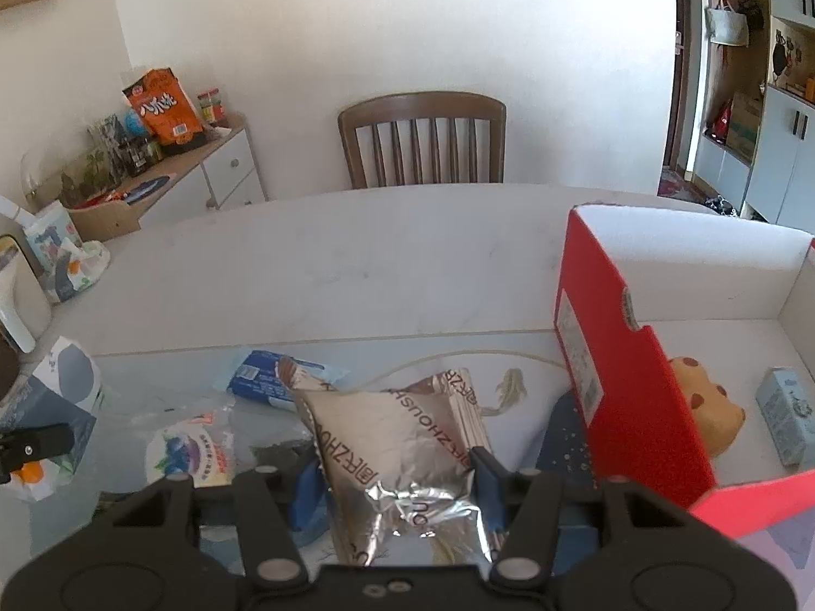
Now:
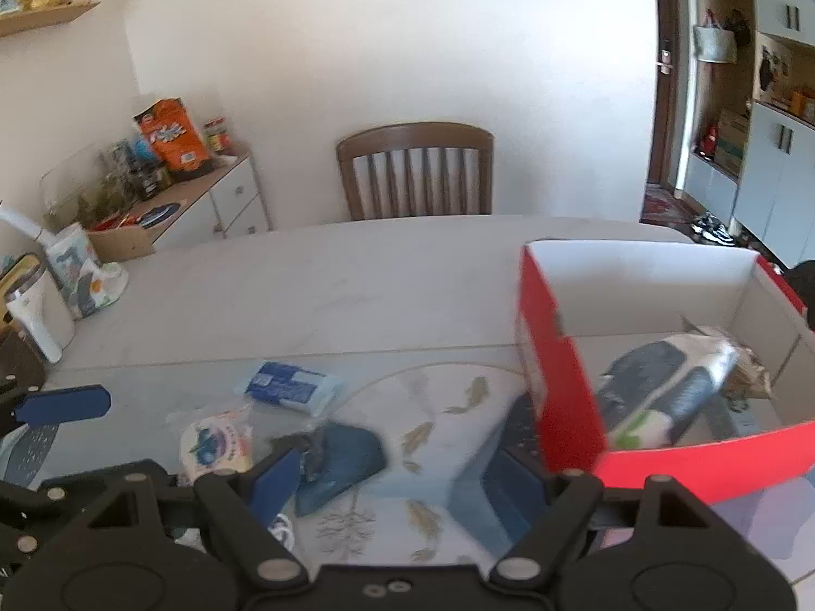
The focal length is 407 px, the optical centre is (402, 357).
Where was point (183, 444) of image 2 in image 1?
[149, 457]
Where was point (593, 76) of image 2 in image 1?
[610, 47]
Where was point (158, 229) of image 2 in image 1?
[144, 204]
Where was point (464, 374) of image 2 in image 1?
[494, 366]
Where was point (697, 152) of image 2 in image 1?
[709, 134]
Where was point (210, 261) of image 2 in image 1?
[197, 235]
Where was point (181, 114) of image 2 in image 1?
[172, 84]
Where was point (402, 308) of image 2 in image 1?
[415, 284]
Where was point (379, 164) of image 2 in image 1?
[383, 134]
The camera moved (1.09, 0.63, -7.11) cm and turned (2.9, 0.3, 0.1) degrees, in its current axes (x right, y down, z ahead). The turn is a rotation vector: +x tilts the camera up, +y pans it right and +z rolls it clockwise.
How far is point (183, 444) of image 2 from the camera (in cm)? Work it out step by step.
Match in image 1: (149, 457)
Lens distortion: too large to triangulate
Depth: about 28.6 cm
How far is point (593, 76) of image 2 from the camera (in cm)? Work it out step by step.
Match in image 1: (610, 47)
Lens distortion: too large to triangulate
Depth: about 88.8 cm
